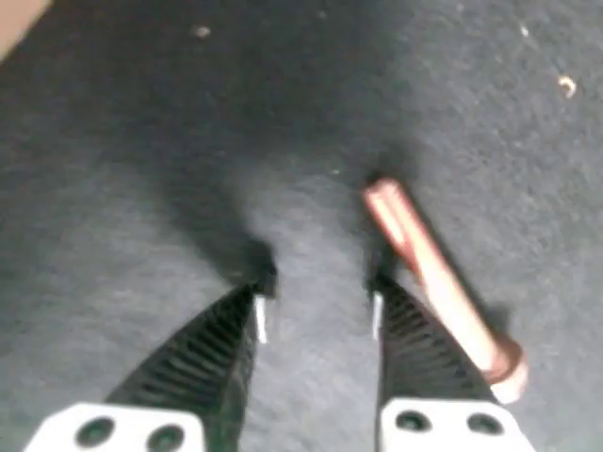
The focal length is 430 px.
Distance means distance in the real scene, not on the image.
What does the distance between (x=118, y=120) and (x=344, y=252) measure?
0.077m

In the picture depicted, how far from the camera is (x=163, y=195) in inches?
4.94

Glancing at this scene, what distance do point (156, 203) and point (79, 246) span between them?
2.8 cm

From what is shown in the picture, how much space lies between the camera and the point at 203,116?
0.117m

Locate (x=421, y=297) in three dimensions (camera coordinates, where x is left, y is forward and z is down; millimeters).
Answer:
(-43, 146, 26)

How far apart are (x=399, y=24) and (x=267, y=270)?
80 millimetres

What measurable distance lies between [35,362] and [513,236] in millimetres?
164

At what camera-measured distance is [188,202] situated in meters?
0.127

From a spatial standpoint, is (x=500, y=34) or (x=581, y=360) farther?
(x=581, y=360)

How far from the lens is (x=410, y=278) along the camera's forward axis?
143 mm

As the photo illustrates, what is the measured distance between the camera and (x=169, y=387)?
88 millimetres

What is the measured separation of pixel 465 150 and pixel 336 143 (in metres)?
0.037

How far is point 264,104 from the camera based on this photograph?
0.382ft

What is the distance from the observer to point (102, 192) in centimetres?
12.4

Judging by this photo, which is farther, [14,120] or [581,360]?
[581,360]

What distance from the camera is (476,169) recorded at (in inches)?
4.98

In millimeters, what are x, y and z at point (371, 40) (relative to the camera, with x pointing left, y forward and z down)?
(-19, 111, -46)

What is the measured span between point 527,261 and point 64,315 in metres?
0.152

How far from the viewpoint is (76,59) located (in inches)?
4.33

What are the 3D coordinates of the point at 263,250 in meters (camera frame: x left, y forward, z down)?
(0.010, 0.135, 0.010)
